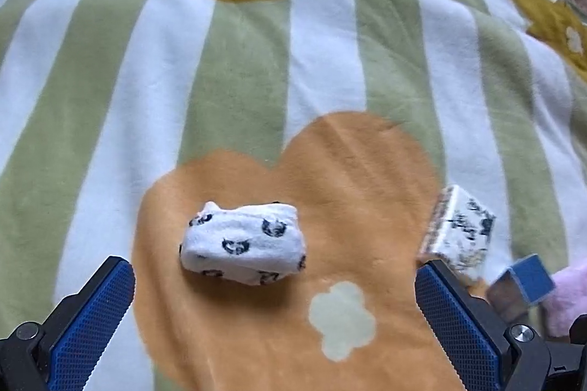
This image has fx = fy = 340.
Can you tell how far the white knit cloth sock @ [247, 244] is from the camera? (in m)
Looks like 0.173 m.
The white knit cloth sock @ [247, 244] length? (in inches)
Around 2.7 in long.
